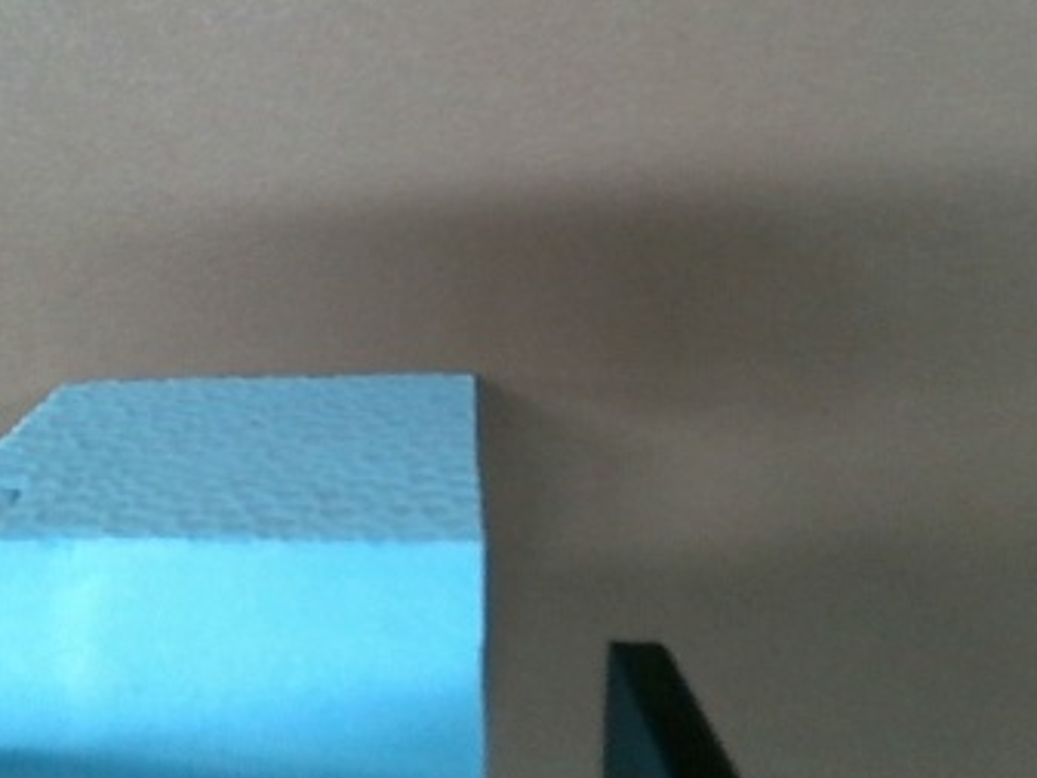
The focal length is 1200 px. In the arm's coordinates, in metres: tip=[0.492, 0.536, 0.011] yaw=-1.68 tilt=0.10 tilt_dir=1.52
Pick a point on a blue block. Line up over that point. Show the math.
Blue block: pixel (192, 693)
Where the gripper would land: (274, 668)
Offset right in the image: about 0.000 m
Offset up in the image: about 0.021 m, ignoring height (the point only appears below the landing spot because of the viewpoint)
Image right, in the arm's axes = (cos(yaw), sin(yaw)) = (cos(-1.68), sin(-1.68)) = (-0.109, -0.994)
Image up, in the arm's axes = (-sin(yaw), cos(yaw)) = (0.994, -0.109)
Move = offset right * image right + offset up * image up = 0.000 * (-0.109, -0.994) + 0.021 * (0.994, -0.109) = (0.021, -0.002) m
Goal = tip + move = (0.492, 0.536) + (0.021, -0.002) = (0.513, 0.534) m
Length of the move = sqrt(0.021^2 + (-0.002)^2) = 0.021 m
Already lined up (within 0.02 m)? 0.021 >= 0.02, so no
